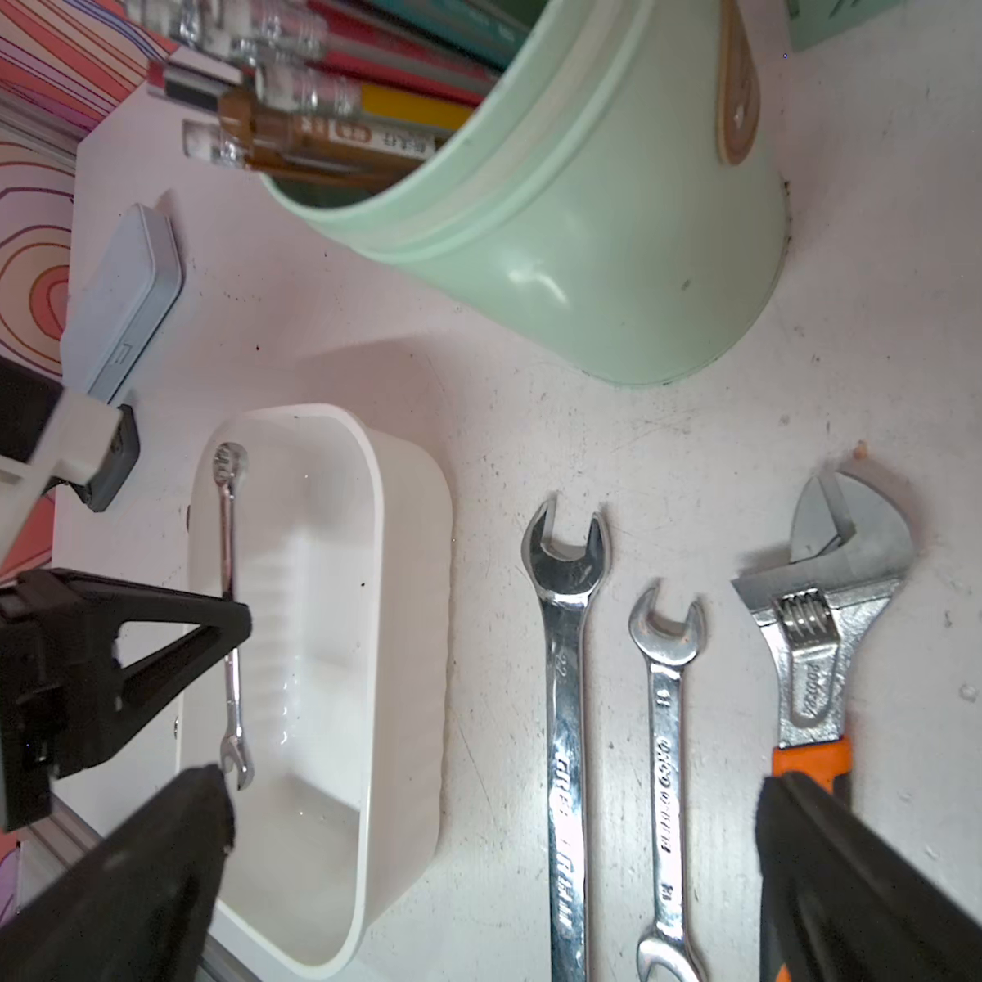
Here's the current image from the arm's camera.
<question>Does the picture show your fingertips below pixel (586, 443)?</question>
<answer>Yes</answer>
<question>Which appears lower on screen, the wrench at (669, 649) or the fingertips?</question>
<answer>The fingertips</answer>
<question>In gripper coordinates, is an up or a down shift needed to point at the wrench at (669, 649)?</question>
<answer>Down</answer>
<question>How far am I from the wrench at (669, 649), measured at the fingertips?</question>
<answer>About 6 inches</answer>
